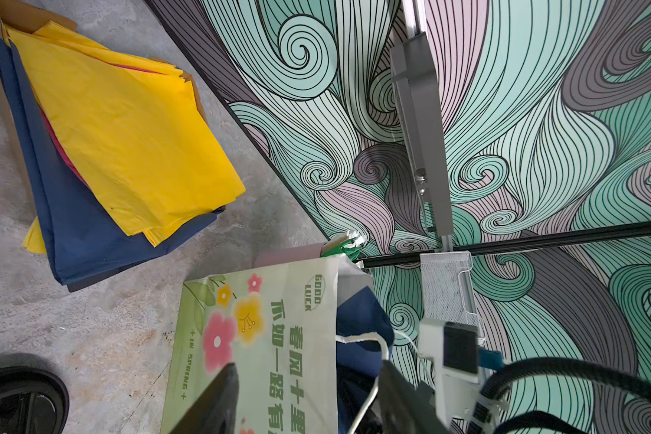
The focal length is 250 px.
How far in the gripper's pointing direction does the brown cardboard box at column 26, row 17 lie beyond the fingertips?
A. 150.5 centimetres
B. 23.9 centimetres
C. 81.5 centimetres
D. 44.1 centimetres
B.
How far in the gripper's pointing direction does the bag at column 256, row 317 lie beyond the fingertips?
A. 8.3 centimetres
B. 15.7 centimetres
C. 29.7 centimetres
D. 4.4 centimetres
B.
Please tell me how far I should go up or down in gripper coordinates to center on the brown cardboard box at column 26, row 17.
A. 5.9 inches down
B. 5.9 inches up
B.
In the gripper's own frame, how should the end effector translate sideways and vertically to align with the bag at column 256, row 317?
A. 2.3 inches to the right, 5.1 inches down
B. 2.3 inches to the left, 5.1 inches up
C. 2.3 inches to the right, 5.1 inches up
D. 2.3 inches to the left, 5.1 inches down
D.
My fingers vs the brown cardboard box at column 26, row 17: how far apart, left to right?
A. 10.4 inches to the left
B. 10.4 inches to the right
A.
